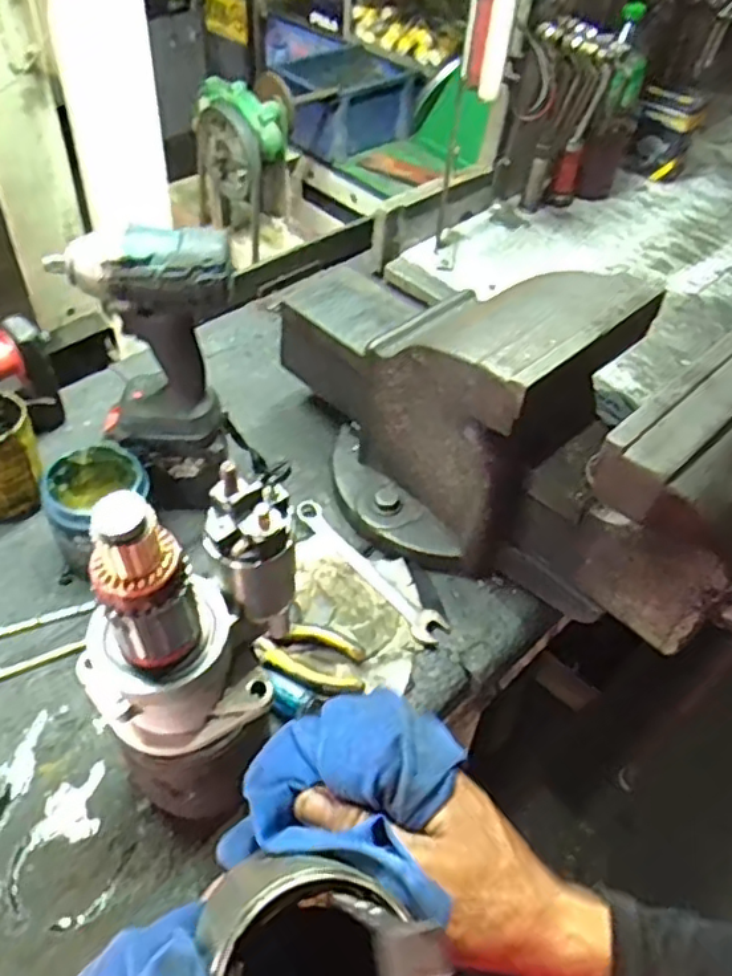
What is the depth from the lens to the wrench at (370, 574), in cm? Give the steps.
Opposite edges: (299, 503), (437, 642)
True span across the view ≈ 19.5 cm
Span in pixels = √((437 − 299)² + (642 − 503)²) = 196 px
Focal length ≈ 750 px
Depth = focal length × true span / span in pixels = 750 × 19.5 / 196 = 74.6 cm
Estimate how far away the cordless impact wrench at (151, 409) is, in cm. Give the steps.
Opposite edges: (167, 229), (167, 510)
True span across the view ≈ 25.8 cm
Span in pixels = 510 − 229 = 281 px
Depth = focal length × true span / span in pixels = 750 × 25.8 / 281 = 68.9 cm
